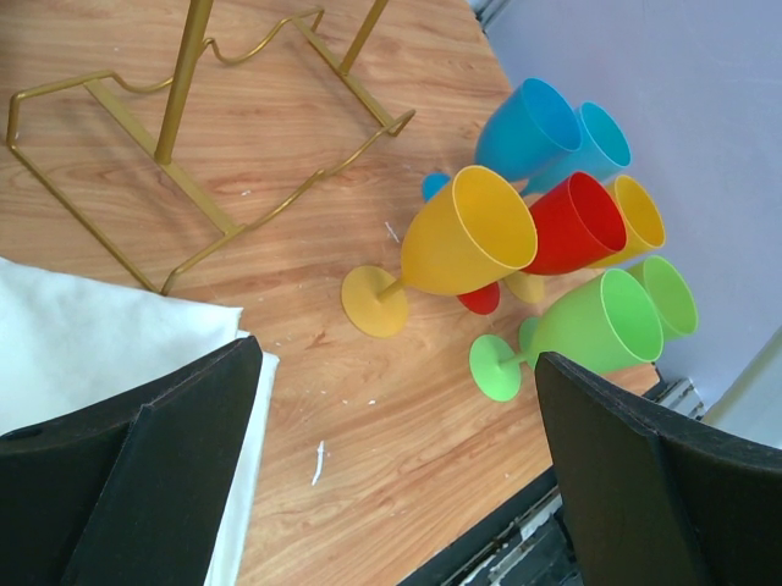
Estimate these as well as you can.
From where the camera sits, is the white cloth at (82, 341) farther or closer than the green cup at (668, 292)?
closer

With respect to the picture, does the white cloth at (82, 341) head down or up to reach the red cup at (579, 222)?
up

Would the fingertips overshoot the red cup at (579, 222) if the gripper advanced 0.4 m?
Yes

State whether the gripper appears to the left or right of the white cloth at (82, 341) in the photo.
right

